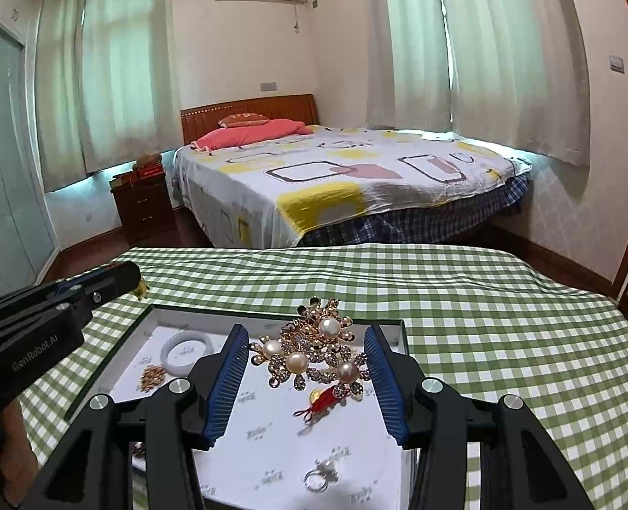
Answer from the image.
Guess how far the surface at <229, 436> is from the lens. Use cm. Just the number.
21.6
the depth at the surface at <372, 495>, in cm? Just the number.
15.9
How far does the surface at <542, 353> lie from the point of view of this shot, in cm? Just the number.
25.1
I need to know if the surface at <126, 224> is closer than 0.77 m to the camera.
No.
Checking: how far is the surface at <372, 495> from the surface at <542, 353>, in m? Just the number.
0.264
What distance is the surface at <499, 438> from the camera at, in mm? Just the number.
55
